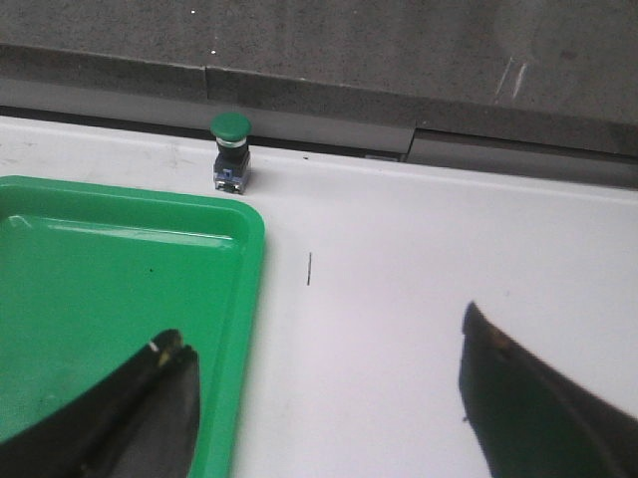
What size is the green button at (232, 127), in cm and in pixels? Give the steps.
Actual span ≈ 3.7 cm
Edges: (210, 127), (250, 127)
Apparent span = 250 − 210 = 40 px
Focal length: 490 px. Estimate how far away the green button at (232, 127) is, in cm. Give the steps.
Depth = focal length × actual span / apparent span = 490 × 3.7 / 40 = 45.3 cm
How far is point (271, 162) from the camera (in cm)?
55.2
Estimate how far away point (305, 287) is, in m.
0.45
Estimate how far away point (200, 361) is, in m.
0.39
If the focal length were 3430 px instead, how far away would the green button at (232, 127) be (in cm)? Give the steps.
Depth = focal length × actual span / apparent span = 3430 × 3.7 / 40 = 317.3 cm
